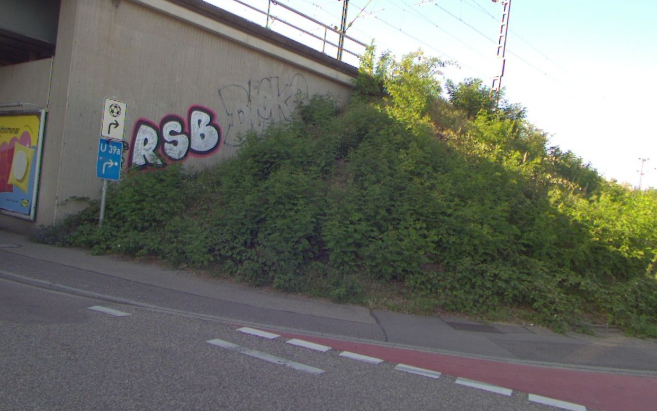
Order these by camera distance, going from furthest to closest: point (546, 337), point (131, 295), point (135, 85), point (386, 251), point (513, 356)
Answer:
point (135, 85), point (386, 251), point (546, 337), point (131, 295), point (513, 356)

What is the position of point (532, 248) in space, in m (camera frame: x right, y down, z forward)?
(4.56, 0.94, 11.98)

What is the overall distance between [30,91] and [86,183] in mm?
3074

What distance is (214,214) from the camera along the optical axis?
12556mm

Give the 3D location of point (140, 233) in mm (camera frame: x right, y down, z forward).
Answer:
(-4317, 621, 11732)

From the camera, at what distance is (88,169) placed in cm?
1287

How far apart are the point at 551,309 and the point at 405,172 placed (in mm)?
4099

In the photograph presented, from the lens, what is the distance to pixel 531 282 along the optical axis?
10.7m

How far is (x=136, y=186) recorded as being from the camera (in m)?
12.7

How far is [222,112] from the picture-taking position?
15.7 meters

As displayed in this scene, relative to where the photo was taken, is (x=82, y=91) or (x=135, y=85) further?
(x=135, y=85)

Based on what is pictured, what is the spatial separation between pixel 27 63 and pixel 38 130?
89.0 inches

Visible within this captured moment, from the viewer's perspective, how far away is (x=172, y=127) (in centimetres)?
1454

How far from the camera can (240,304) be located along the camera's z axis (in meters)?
8.34

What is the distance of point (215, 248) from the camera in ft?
34.6

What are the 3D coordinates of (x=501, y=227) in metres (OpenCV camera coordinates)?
(3.72, 0.47, 11.56)

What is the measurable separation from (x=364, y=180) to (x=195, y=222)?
402 centimetres

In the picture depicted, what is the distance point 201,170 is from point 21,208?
4885mm

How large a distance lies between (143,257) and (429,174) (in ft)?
22.6

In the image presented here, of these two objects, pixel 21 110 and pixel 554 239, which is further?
pixel 21 110

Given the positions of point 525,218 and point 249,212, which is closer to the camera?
point 249,212

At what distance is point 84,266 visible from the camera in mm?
9580

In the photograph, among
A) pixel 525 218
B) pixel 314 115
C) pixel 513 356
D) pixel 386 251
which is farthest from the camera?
pixel 314 115
